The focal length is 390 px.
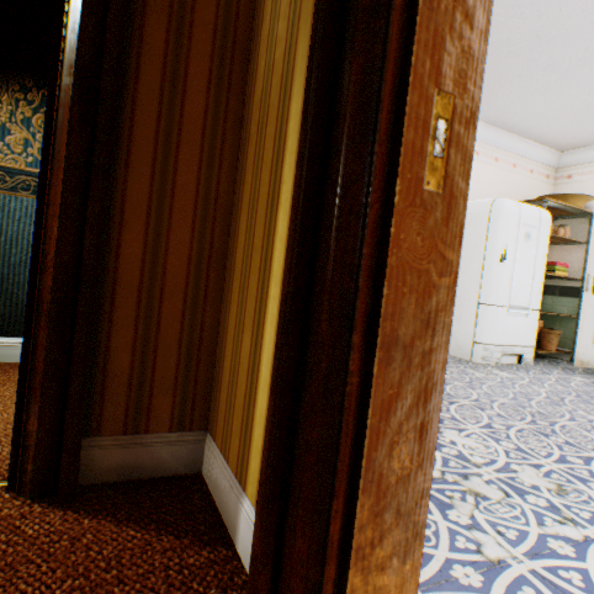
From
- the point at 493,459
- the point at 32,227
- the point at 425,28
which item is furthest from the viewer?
the point at 32,227

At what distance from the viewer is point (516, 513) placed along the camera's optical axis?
1.55 m

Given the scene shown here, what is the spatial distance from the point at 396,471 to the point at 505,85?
5.08 m

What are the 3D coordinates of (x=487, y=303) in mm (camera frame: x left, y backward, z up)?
(-2296, -4875, -74)

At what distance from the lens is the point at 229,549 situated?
114 centimetres

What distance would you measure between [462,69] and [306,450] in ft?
2.66

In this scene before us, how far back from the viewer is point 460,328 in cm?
514

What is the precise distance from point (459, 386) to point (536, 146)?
4.55m

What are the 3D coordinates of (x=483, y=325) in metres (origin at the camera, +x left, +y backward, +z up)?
(-2.26, -4.89, -0.34)

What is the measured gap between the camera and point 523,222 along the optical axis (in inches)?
195

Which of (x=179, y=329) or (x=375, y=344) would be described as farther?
(x=179, y=329)

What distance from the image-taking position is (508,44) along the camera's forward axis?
3.75m

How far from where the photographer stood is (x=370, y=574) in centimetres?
79

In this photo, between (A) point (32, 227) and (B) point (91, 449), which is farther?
(A) point (32, 227)

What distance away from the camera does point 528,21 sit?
3.41 meters

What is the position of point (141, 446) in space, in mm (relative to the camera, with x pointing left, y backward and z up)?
(560, -1412, -535)

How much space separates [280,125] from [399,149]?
1.73ft

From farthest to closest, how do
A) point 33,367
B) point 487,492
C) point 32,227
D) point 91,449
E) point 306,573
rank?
point 32,227, point 487,492, point 91,449, point 33,367, point 306,573

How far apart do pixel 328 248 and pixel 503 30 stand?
13.2 ft

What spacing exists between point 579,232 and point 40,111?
22.9ft

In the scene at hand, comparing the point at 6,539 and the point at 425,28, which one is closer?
the point at 425,28

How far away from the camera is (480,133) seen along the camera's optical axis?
560 centimetres

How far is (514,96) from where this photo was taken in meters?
4.71
